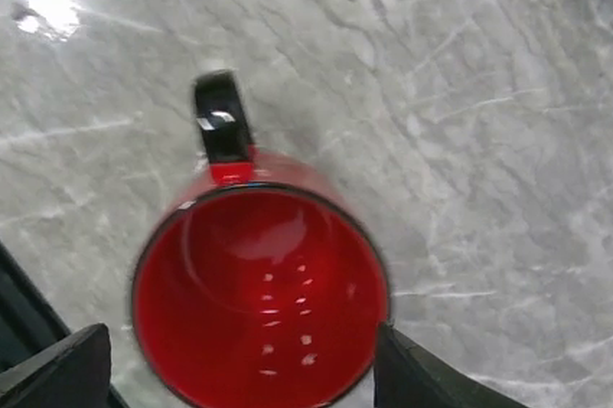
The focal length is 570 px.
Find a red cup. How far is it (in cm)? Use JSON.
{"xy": [260, 302], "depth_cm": 27.0}
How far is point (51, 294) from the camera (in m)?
0.281
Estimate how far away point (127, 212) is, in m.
0.266
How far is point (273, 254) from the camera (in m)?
0.271
